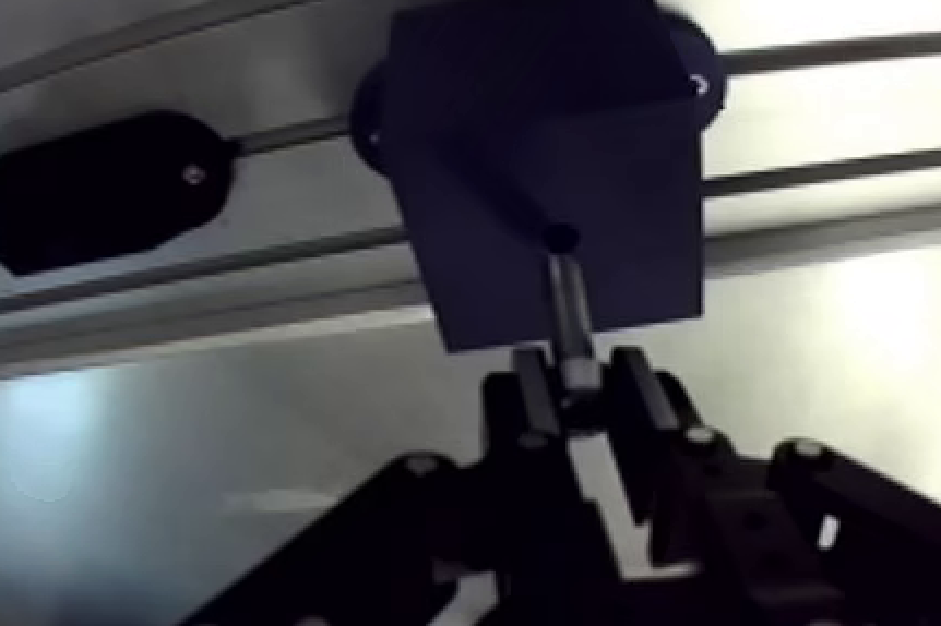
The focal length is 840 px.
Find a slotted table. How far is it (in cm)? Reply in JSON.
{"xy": [276, 450], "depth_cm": 38.8}
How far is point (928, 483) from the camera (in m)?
0.401
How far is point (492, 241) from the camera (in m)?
0.209
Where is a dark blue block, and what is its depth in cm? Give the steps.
Pixel: (540, 153)
Edges: (392, 185), (698, 138)
Size in the image = sqrt((698 - 392)^2 + (185 - 138)^2) = 310 px
Physical size ≈ 7.4 cm
Depth = focal length * physical size / size in the image = 840 * 7.4 / 310 = 20.1 cm
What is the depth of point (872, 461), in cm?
38.4
